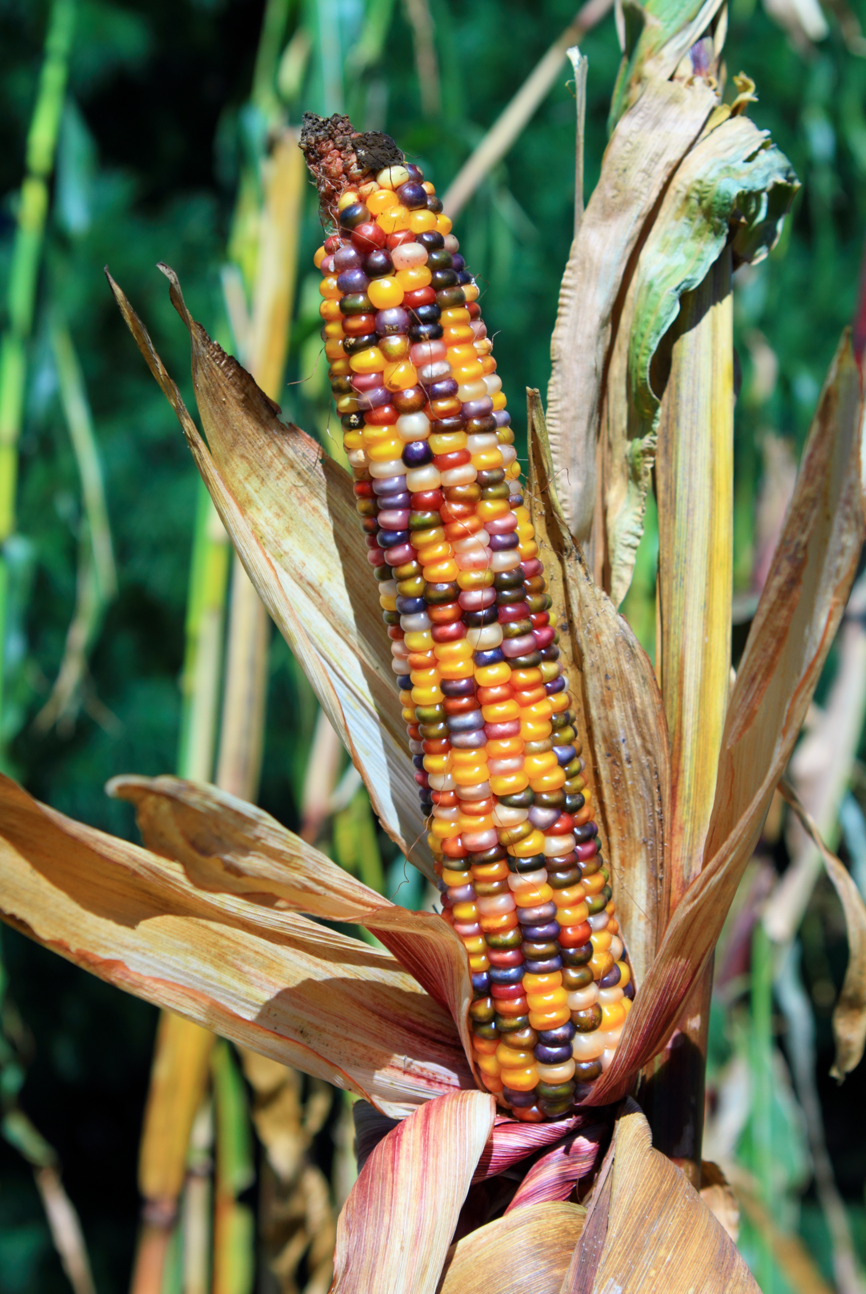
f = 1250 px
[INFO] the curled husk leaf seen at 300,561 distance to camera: 21.8 centimetres
